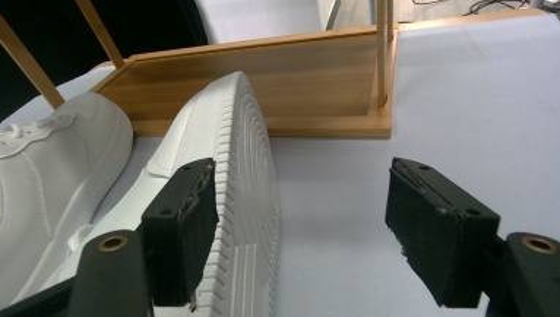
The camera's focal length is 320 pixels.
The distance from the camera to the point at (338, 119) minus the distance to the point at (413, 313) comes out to 0.124 metres.
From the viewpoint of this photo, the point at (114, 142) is 0.302 metres away.
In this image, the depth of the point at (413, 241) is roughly 0.087 metres.
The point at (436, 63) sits 0.346 metres from the camera.
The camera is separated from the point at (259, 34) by 1.866 metres.
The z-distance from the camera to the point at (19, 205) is 0.249 metres.
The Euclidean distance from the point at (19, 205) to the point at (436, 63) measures 0.415 metres.
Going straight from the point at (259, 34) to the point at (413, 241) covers 1.938 metres.
